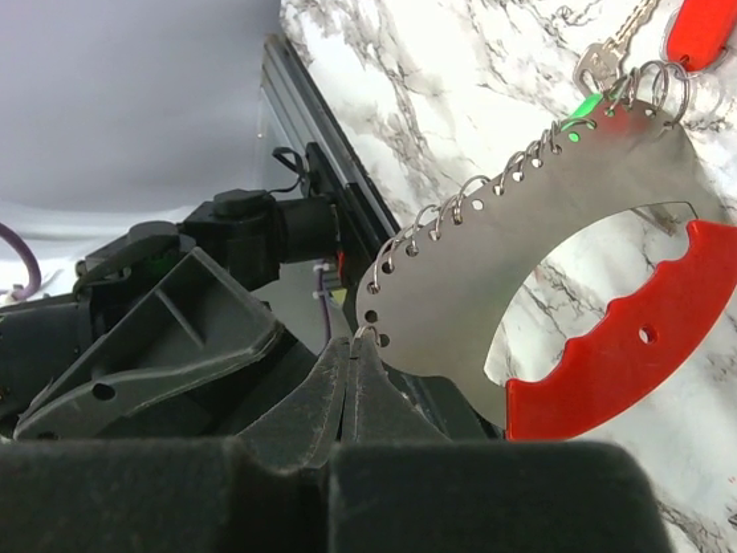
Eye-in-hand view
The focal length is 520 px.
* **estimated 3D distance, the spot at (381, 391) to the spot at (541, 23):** 23.2cm
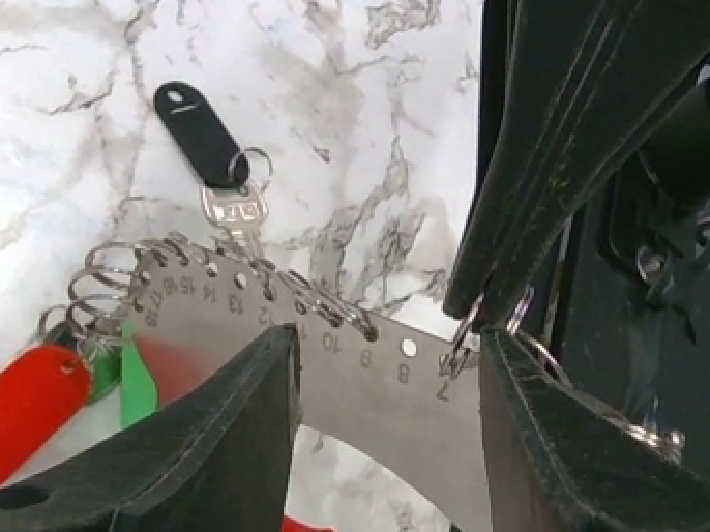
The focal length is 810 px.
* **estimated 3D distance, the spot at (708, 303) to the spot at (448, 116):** 20.0cm
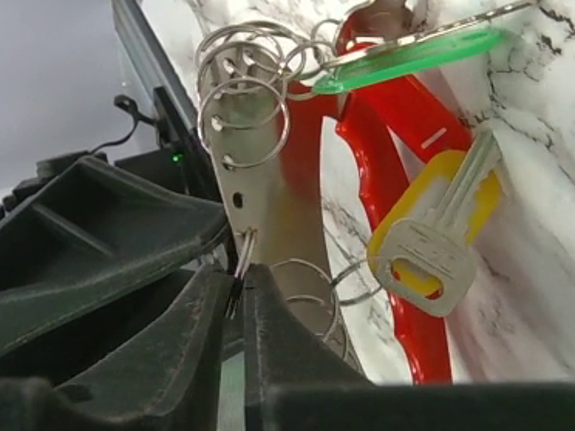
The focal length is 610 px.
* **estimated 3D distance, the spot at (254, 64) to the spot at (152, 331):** 8.1cm
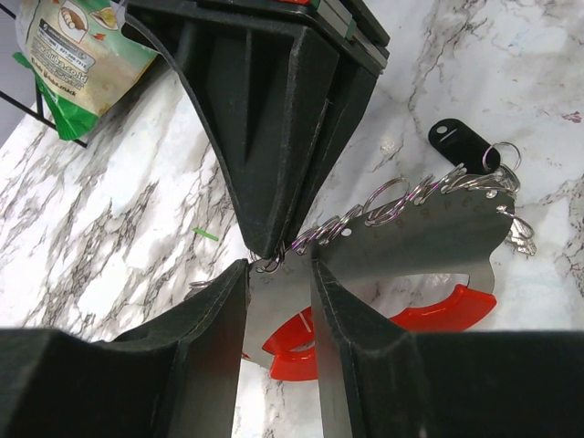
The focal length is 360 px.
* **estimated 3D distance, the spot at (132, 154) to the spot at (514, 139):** 32.1cm
